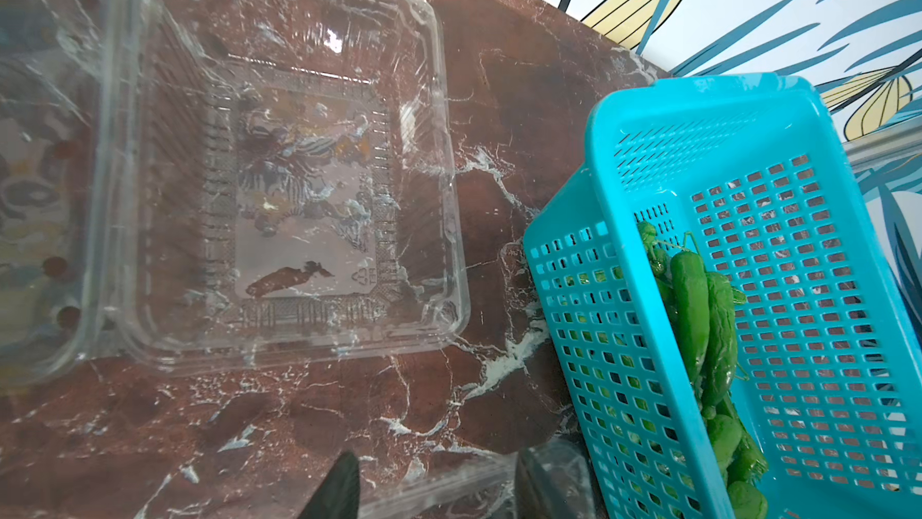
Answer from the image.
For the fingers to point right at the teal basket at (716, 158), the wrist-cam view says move up.
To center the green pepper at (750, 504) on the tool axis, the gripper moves 22.3cm to the right and 16.1cm down.
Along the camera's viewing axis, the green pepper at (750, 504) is 24.3cm out.
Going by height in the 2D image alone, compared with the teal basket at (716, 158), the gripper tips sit lower.
